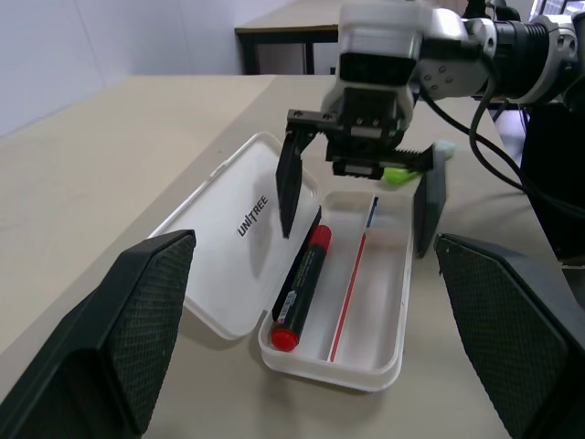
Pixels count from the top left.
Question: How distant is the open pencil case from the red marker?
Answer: It's about 6.6cm.

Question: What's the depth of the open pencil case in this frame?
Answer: The depth is 21.1cm.

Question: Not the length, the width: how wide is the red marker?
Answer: Maybe 1.6cm.

